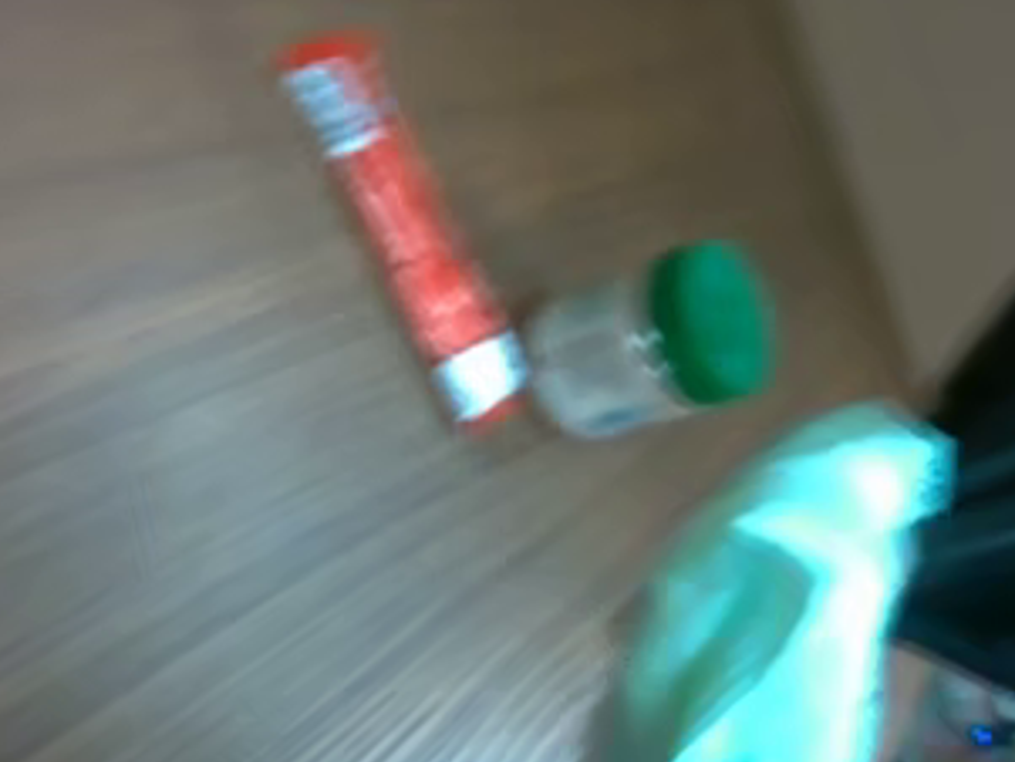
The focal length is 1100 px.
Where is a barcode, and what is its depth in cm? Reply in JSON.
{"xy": [338, 109], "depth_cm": 39.7}
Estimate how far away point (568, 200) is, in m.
0.510
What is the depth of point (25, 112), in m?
0.300
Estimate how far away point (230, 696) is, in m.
0.321
